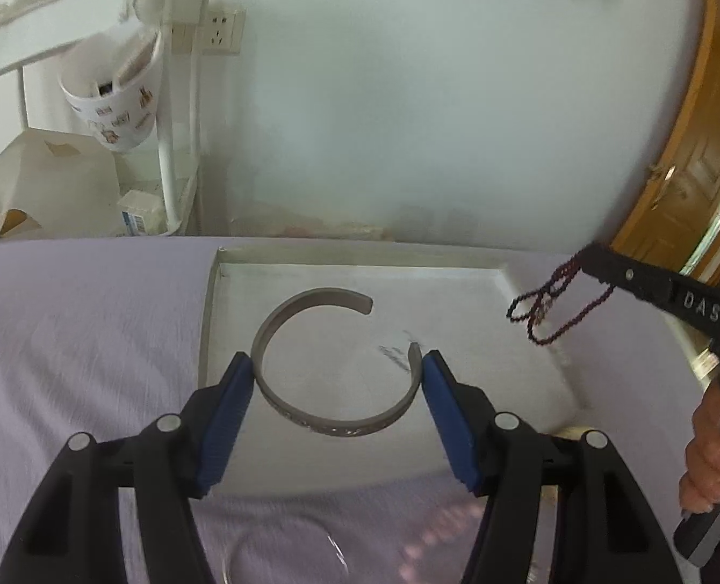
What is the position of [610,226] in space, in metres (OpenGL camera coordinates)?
(0.987, 0.240, -0.999)

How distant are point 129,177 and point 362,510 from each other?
2.094ft

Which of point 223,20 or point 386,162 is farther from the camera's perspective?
point 386,162

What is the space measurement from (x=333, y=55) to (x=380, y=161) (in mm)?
248

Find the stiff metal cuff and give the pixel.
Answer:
(335, 418)

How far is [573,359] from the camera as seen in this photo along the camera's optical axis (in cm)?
30.1

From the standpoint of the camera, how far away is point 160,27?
0.181m

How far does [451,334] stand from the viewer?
285 millimetres

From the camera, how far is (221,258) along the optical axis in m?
0.258

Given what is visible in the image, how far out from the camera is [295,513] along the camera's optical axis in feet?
0.524

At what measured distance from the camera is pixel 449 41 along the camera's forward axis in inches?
18.71

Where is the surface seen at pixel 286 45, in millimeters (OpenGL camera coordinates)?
(-120, 420, -438)

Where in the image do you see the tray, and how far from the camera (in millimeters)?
(448, 303), 309 millimeters

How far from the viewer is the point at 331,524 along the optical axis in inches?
6.29

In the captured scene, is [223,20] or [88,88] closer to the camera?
[88,88]

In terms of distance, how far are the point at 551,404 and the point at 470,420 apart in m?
0.240

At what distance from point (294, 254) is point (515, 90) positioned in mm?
643

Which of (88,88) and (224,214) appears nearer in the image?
(88,88)

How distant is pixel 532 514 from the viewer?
4.6 centimetres
